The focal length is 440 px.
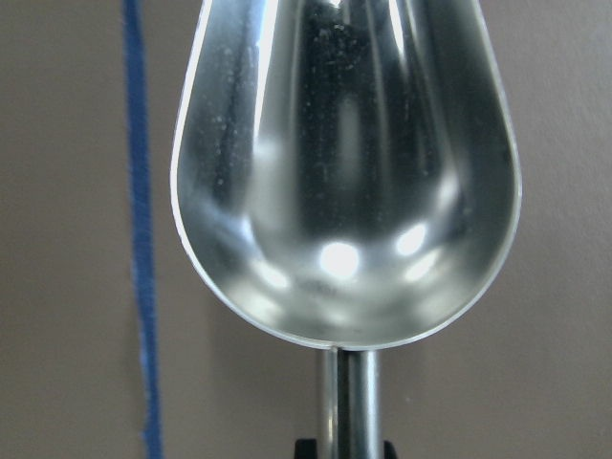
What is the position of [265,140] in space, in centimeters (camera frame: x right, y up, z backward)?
(-1.3, 2.6, -13.2)

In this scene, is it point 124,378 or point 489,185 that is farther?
point 124,378

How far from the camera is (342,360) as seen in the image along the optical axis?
0.327 ft

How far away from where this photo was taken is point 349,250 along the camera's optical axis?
0.127m

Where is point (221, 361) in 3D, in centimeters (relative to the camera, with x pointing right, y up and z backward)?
(-4.1, -6.3, -20.9)

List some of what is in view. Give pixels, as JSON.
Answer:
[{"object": "empty scoop", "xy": [344, 172]}]

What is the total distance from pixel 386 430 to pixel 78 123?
0.675 ft

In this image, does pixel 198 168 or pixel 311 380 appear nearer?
pixel 198 168

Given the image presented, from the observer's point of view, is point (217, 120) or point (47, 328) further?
point (47, 328)

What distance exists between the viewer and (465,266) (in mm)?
118

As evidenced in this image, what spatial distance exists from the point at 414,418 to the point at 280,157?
147 mm

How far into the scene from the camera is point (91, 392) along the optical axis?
211mm

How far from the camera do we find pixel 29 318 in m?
0.211

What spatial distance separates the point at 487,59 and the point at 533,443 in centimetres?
17.6

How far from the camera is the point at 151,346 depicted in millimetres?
210

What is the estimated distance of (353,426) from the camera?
99 mm

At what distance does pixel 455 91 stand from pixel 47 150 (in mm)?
185

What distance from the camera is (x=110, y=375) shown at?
210 mm
